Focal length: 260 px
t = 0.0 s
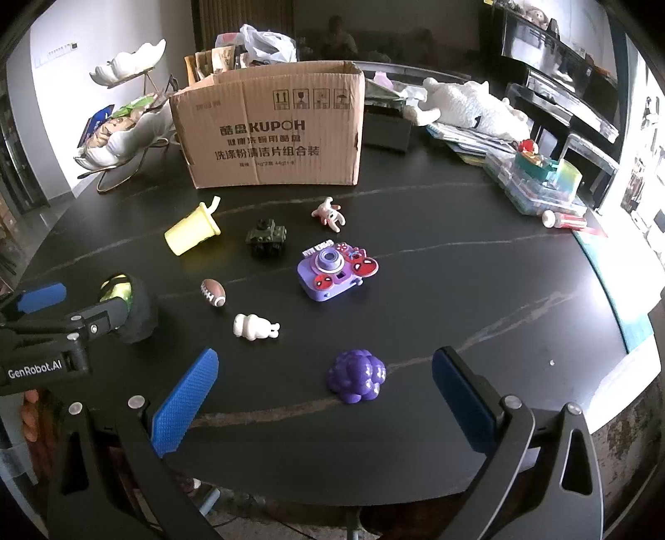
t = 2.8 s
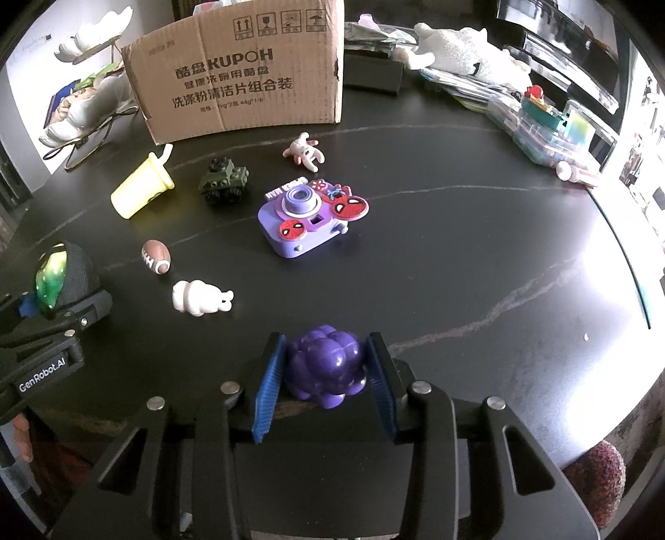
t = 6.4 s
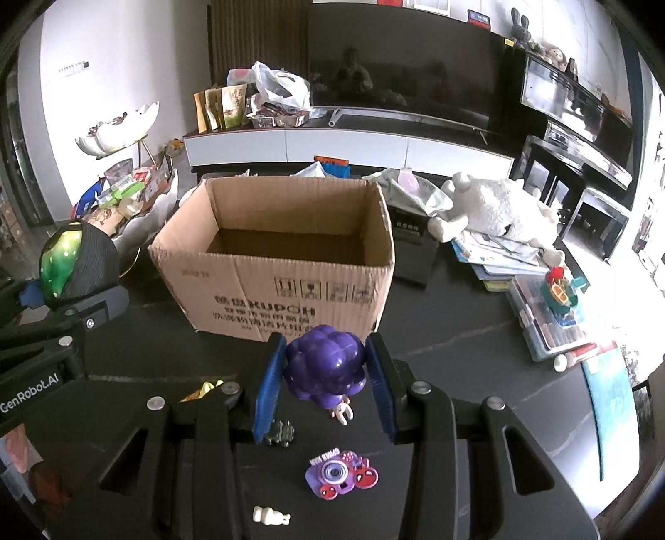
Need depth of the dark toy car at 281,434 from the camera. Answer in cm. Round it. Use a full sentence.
The distance between the lens and the dark toy car at 281,434 is 21 cm.
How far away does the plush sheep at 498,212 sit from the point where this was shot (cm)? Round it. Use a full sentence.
By my estimate, the plush sheep at 498,212 is 37 cm from the camera.
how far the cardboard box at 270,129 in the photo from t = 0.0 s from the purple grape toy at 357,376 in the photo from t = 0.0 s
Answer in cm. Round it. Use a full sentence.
The distance from the cardboard box at 270,129 in the photo from t = 0.0 s to the purple grape toy at 357,376 in the photo from t = 0.0 s is 27 cm.
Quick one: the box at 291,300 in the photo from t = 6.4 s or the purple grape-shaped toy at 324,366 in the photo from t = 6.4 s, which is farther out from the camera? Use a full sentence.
Of the purple grape-shaped toy at 324,366 in the photo from t = 6.4 s and the box at 291,300 in the photo from t = 6.4 s, the one farther from the camera is the box.
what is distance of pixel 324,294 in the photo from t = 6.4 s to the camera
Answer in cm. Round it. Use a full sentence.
Pixel 324,294 in the photo from t = 6.4 s is at a depth of 22 cm.
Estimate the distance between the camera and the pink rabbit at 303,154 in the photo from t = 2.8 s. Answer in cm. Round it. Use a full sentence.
The scene depth at the pink rabbit at 303,154 in the photo from t = 2.8 s is 20 cm.
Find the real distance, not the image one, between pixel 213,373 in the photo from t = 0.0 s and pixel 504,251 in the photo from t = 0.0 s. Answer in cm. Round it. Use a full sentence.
Measured in 3D, the distance from pixel 213,373 in the photo from t = 0.0 s to pixel 504,251 in the photo from t = 0.0 s is 31 cm.
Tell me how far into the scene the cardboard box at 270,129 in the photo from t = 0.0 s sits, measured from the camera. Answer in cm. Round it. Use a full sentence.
Along the camera's viewing axis, the cardboard box at 270,129 in the photo from t = 0.0 s is 26 cm out.
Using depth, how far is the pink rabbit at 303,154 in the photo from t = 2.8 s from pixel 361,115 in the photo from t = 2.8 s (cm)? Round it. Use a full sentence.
As the crow flies, the pink rabbit at 303,154 in the photo from t = 2.8 s to pixel 361,115 in the photo from t = 2.8 s is 12 cm.
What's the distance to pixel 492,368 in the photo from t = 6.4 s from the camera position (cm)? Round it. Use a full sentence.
The z-distance from the camera to pixel 492,368 in the photo from t = 6.4 s is 27 cm.
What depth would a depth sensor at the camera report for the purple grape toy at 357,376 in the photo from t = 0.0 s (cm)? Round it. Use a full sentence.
By my estimate, the purple grape toy at 357,376 in the photo from t = 0.0 s is 15 cm from the camera.
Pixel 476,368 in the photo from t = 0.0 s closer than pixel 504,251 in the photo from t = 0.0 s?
yes
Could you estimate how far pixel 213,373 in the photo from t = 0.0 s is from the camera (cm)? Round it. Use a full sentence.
The camera sees pixel 213,373 in the photo from t = 0.0 s at a depth of 10 cm.
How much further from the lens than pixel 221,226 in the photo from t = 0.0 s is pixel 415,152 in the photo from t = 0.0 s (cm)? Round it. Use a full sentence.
From the viewpoint, pixel 415,152 in the photo from t = 0.0 s is farther than pixel 221,226 in the photo from t = 0.0 s by approximately 12 cm.
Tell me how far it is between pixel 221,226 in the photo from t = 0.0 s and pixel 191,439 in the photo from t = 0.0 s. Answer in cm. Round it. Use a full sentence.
The direct distance between pixel 221,226 in the photo from t = 0.0 s and pixel 191,439 in the photo from t = 0.0 s works out to 23 cm.
